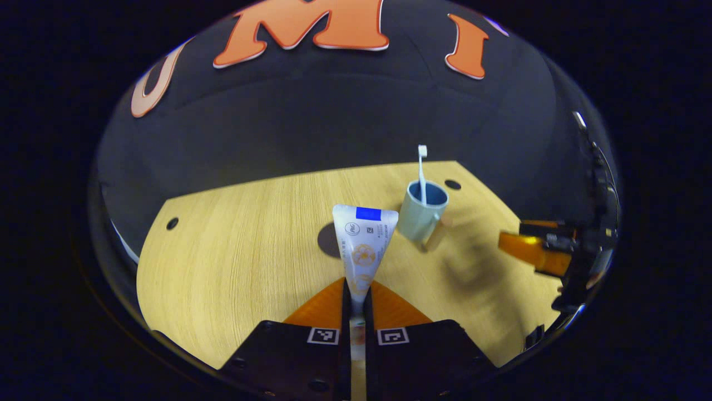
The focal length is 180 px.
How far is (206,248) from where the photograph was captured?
0.985 feet

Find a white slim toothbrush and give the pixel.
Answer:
(422, 172)

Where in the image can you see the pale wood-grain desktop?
[233,262]

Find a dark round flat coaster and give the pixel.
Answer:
(328, 240)

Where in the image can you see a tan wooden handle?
[436,235]
